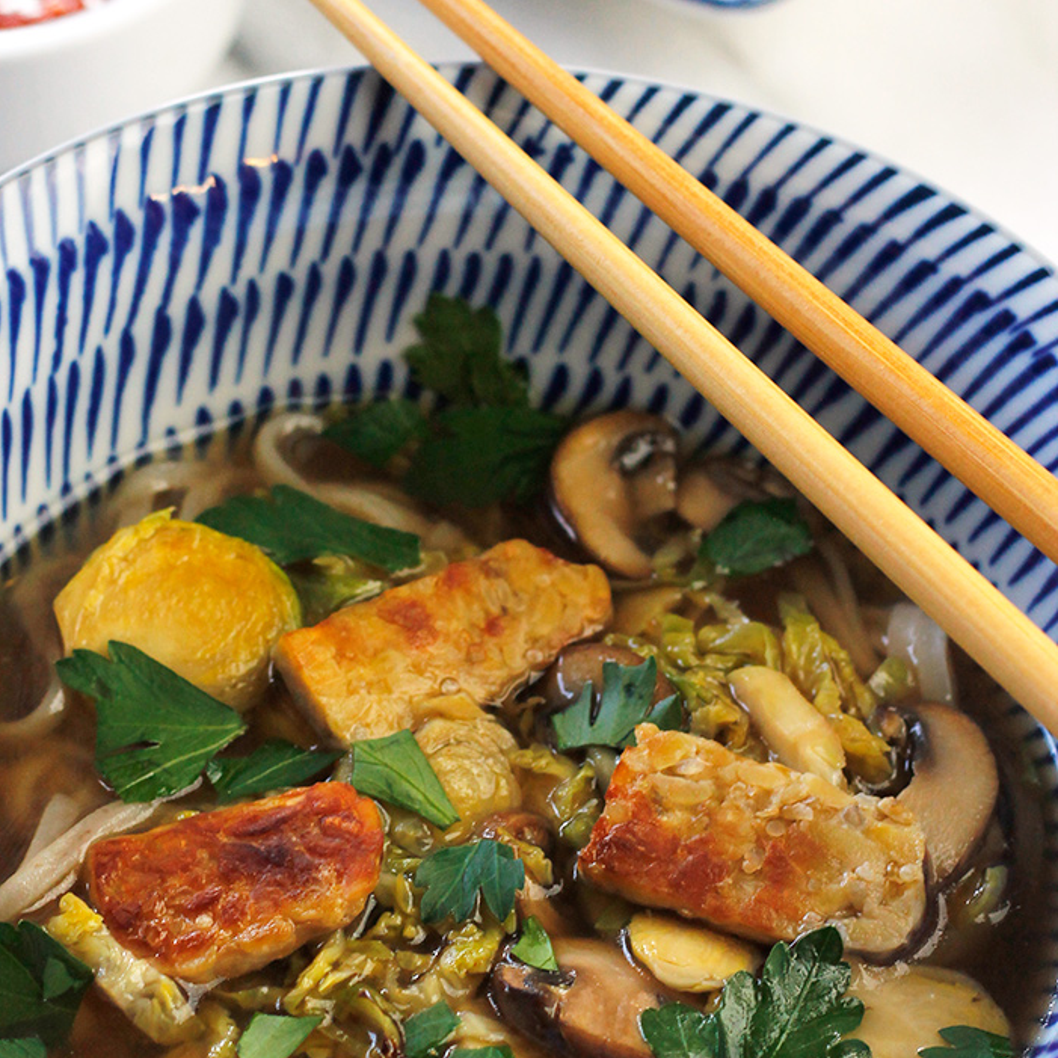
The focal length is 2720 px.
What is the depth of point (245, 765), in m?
0.347
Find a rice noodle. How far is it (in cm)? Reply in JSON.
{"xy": [53, 864], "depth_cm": 34.0}
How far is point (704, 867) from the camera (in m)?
0.329
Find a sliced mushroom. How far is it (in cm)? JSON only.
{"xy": [948, 787], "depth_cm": 34.6}
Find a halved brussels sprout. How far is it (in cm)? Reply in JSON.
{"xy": [183, 602], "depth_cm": 35.8}
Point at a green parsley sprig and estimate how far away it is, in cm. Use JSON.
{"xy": [767, 1043], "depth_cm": 31.9}
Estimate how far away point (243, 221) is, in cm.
37.0
